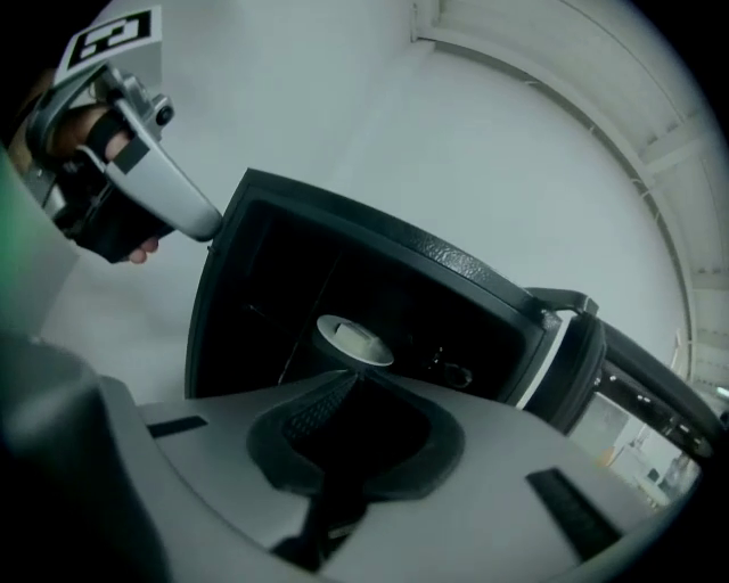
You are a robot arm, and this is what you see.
Input: which of pixel (400, 212) and pixel (457, 271) does the camera see from farther away
Output: pixel (400, 212)
Input: Determine the distance from pixel (302, 207) to pixel (303, 210). Report lengths in inches. Just the number.
Output: 0.1
Input: What's the range from the camera to pixel (352, 137), in inches? Just the number.
Output: 24.2
Input: Tell me the distance between pixel (352, 137) and pixel (439, 162). Report lengths in inches. Just the number.
Output: 15.4
